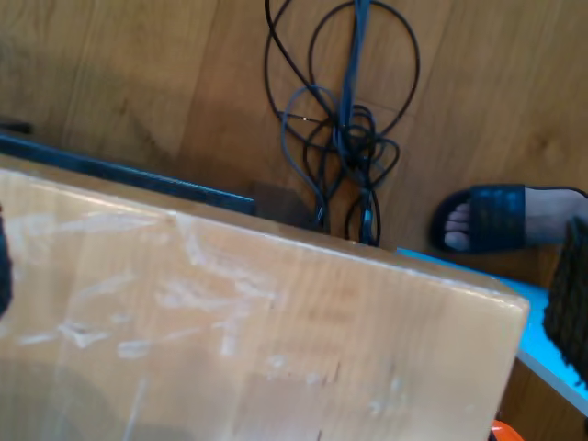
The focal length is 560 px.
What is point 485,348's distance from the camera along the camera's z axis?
0.294 metres

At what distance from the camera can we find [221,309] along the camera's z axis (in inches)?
10.87

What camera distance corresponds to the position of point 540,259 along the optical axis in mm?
888

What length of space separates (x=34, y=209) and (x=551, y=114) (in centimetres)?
78.7

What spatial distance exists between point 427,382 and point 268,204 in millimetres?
541

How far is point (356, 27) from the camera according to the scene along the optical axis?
2.609 ft

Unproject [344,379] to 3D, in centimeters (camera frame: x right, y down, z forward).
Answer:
(2.2, 8.3, 28.8)

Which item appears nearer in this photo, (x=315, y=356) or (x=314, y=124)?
(x=315, y=356)

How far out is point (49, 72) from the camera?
2.442 feet

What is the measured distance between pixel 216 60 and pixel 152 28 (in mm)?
92

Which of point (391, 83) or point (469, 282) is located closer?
point (469, 282)

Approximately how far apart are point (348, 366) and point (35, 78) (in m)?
0.645

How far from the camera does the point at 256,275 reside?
276 millimetres

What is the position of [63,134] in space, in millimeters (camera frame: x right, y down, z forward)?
(-319, -113, 759)

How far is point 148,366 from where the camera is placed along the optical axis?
27.6cm

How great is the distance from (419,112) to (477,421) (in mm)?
598

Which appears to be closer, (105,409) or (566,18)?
(105,409)

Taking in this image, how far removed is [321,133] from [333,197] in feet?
0.317

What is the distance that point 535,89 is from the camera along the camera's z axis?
0.840 meters

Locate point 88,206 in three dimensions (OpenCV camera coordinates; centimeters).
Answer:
(-9.9, -0.6, 26.2)

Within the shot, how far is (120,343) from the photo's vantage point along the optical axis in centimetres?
27.3
